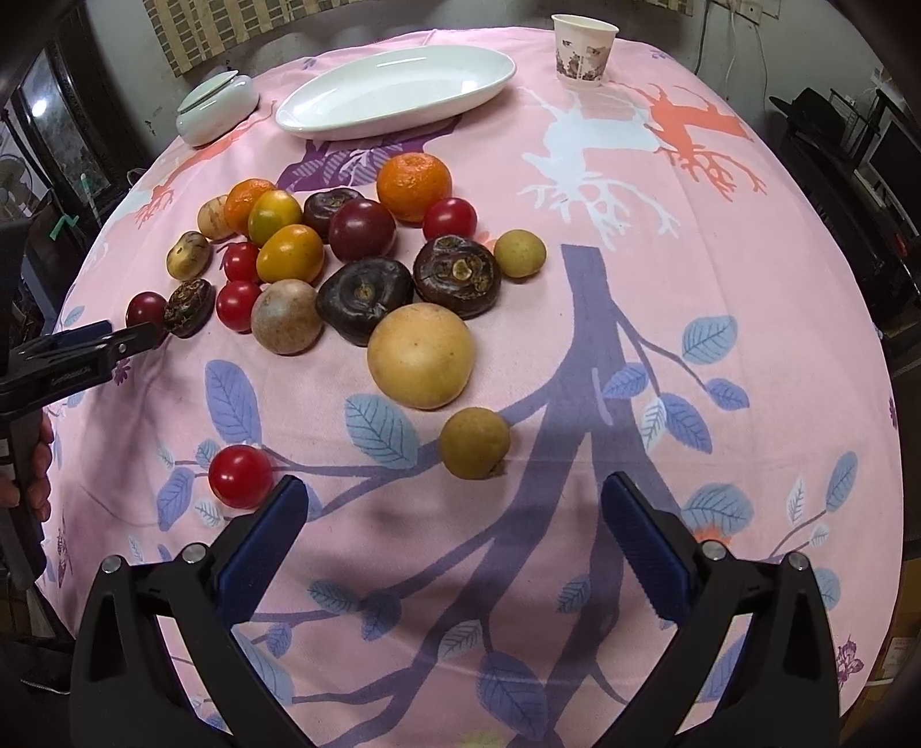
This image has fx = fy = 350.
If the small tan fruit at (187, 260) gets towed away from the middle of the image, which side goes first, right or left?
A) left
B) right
A
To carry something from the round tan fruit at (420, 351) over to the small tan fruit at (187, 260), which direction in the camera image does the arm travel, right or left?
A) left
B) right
A
